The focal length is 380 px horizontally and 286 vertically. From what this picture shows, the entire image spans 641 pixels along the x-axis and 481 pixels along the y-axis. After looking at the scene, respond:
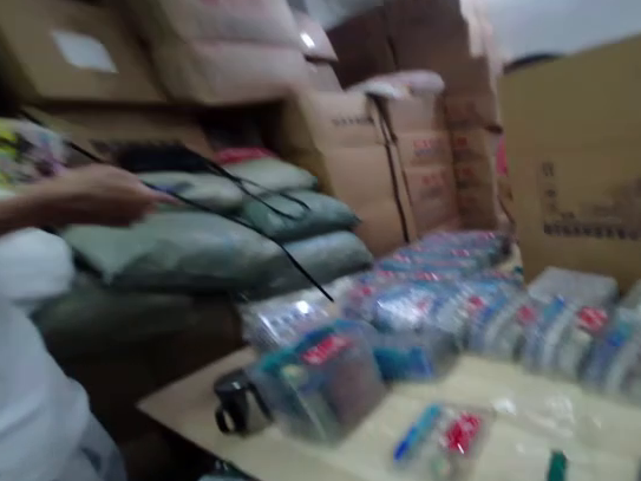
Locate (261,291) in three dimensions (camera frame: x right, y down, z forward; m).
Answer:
(-0.177, 0.222, 1.367)

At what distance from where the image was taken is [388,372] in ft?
2.23

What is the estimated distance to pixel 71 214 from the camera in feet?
1.86

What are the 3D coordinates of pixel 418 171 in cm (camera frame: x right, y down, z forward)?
(50.0, -48.4, 191.9)

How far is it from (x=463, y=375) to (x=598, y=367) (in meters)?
0.25

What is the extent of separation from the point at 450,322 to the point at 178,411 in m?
0.57

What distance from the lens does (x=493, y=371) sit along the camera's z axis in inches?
24.54

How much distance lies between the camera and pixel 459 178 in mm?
2285

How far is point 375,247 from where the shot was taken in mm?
1786

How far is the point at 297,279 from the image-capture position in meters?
1.41

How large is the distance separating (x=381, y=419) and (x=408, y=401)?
54 mm

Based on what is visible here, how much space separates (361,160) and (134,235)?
978mm

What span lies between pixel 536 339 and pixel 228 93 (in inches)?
58.10

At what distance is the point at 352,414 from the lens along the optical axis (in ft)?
1.99

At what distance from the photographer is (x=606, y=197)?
60.9 cm

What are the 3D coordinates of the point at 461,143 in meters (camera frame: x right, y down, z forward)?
(0.826, -0.774, 2.131)

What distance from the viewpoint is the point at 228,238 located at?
1.15 m
